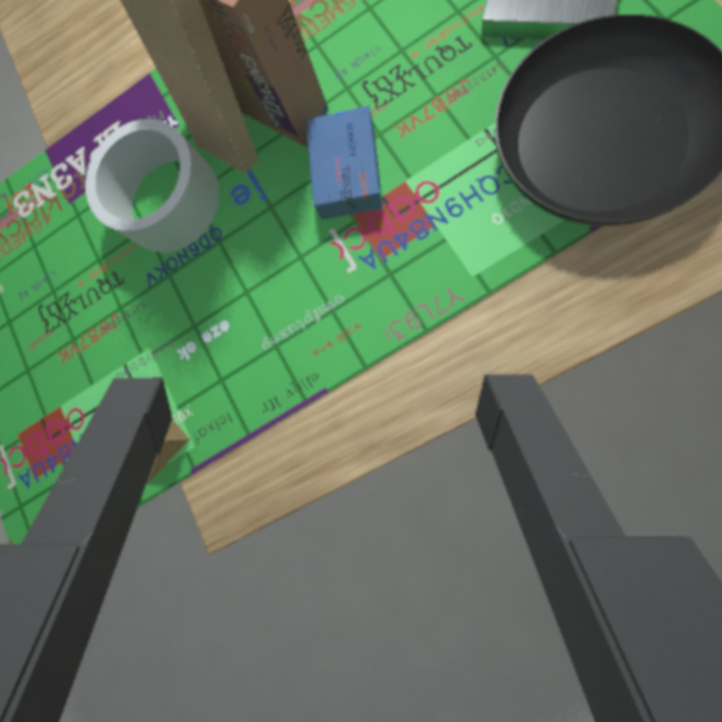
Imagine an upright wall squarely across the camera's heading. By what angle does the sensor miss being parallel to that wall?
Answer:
78°
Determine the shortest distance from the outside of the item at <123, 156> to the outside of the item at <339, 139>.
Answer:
8.8 centimetres
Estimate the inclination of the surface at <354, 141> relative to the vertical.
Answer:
90°
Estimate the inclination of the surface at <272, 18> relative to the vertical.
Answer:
0°
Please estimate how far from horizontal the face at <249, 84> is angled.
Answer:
90°
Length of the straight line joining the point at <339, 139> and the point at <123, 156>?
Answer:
18.4 centimetres
